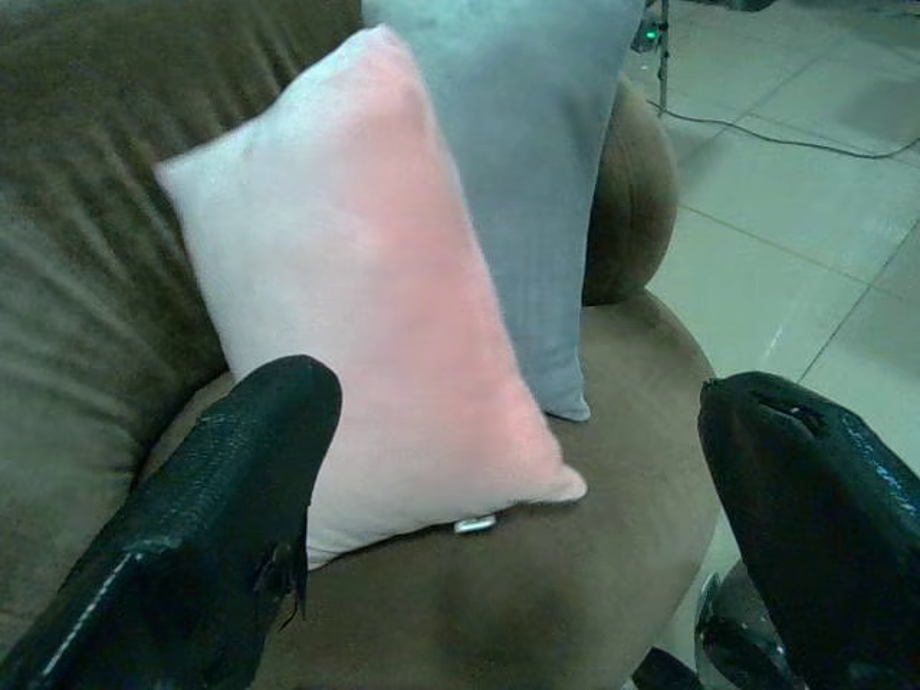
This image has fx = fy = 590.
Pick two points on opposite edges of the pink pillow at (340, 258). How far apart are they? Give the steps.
True span ≈ 37.1 cm
Edges: (277, 101), (446, 522)
Span in the image = √((446 - 277)² + (522 - 101)²) = 454 px
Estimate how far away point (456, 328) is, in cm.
46.0
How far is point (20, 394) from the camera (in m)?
0.471
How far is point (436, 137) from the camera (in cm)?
47.2
